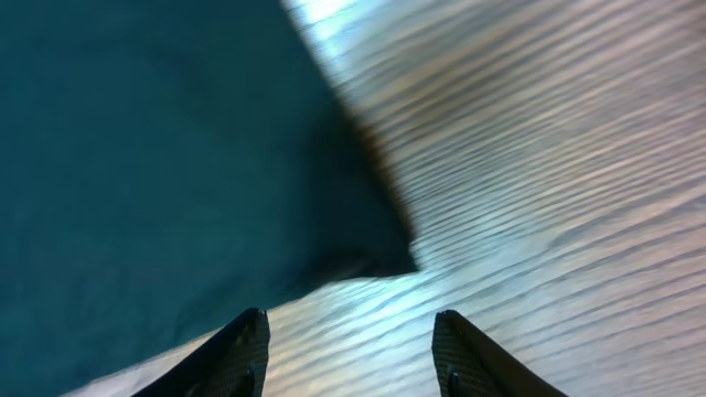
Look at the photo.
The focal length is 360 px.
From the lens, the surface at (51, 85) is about 0.137 meters away.
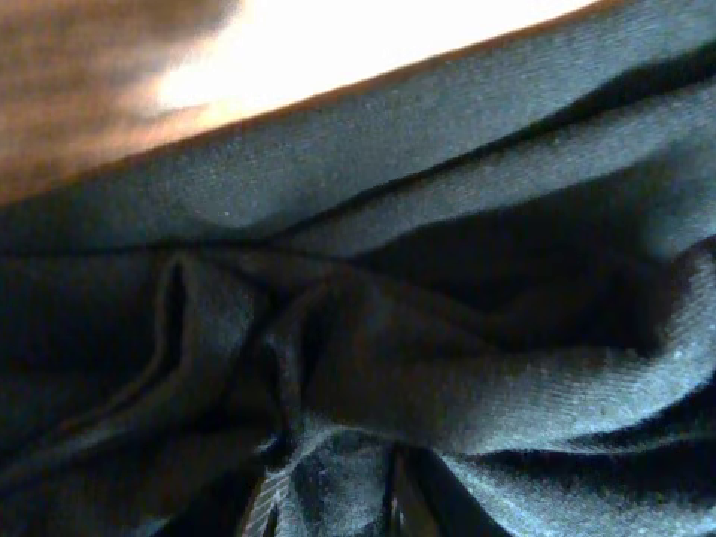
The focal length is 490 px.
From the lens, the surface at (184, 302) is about 0.086 meters away.
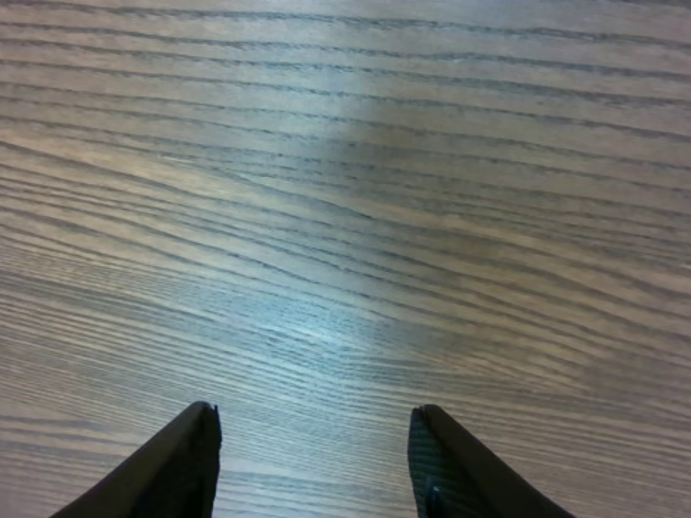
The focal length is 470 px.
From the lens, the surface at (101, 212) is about 0.200 meters away.
